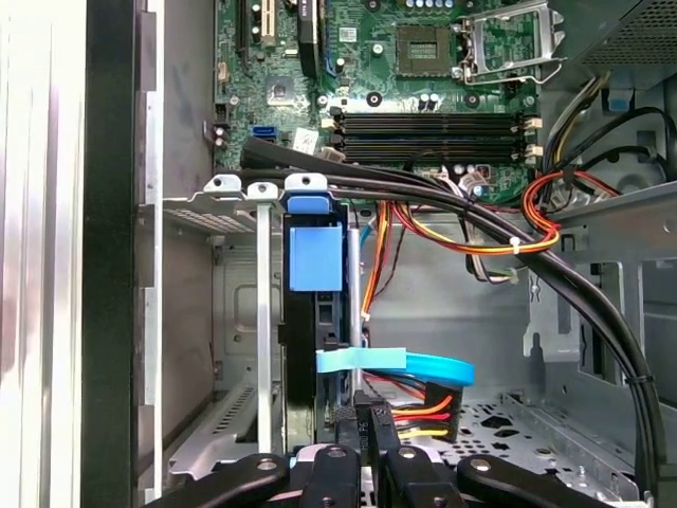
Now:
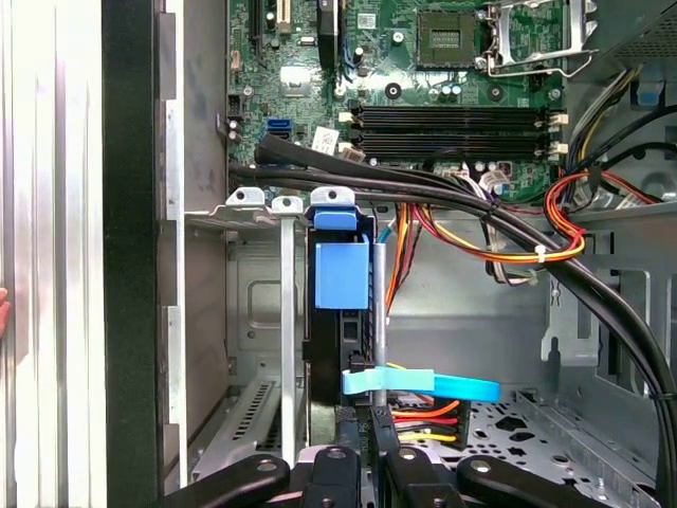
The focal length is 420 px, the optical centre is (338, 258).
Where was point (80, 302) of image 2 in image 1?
[68, 308]
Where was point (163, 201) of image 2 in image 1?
[142, 186]
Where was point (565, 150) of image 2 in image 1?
[540, 153]
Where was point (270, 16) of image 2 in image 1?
[255, 30]
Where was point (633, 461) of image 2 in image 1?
[615, 453]
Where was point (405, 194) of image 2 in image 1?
[384, 192]
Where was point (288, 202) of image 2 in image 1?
[263, 188]
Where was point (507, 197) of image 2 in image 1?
[486, 199]
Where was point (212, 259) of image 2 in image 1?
[197, 261]
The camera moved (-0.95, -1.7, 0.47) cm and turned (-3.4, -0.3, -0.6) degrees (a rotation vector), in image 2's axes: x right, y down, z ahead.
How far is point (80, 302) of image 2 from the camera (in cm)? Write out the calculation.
Same point in image 1: (68, 308)
Lens distortion: small
Corrected for the turn = (68, 308) rotated by (3.4, 0.3, 0.6) degrees = (72, 280)
Shift in y = 280 - 302 = -22 px
Pixels from centre = 280 - 258 = 22 px
Depth = (focal length × move down - pixels from centre × move ahead) / shift = (420 × (-1.7) - 22 × 0.47) / (-22) = (-714 - 10.34) / (-22) = -724.34 / (-22) = 32.9 cm
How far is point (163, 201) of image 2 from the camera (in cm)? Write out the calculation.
Same point in image 1: (142, 186)
Lens distortion: small
Corrected for the turn = (142, 186) rotated by (3.4, 0.3, 0.6) degrees = (143, 158)
Shift in y = 158 - 201 = -43 px
Pixels from centre = 158 - 258 = -100 px
Depth = (focal length × move down - pixels from centre × move ahead) / shift = (420 × (-1.7) - (-100) × 0.47) / (-43) = (-714 - (-47)) / (-43) = -667 / (-43) = 15.5 cm
